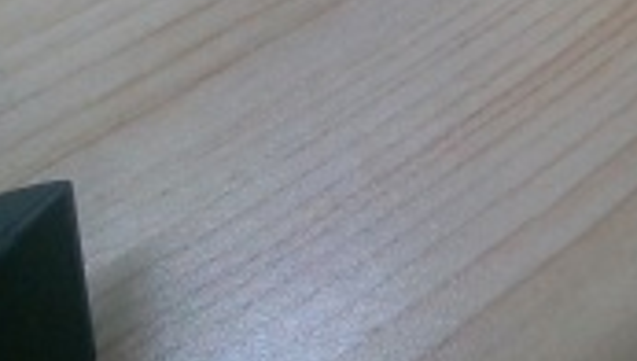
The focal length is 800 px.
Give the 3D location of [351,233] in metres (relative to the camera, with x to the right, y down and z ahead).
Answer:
(0.005, 0.007, 0.105)

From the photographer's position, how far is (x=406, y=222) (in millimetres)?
105

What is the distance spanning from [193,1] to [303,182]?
3.5cm

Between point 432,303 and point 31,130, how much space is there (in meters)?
0.061

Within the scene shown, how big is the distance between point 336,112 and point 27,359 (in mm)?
53

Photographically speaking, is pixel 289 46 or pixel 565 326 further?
pixel 289 46

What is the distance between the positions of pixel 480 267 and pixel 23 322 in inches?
2.13

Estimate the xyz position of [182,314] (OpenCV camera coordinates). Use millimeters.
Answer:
(-17, 17, 103)

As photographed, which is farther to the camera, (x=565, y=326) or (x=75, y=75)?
(x=75, y=75)

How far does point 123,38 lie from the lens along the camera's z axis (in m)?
0.121

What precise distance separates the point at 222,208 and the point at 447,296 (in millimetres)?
32

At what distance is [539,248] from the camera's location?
0.102 metres

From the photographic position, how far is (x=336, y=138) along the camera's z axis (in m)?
0.111

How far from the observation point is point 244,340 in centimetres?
10.1

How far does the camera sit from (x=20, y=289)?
2.98 inches

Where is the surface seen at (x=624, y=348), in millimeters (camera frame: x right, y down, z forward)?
(38, 21, 96)

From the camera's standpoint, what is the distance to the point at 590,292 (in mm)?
99

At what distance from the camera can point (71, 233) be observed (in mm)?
86

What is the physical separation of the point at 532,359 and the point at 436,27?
1.98 inches

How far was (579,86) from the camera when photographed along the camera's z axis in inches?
4.39
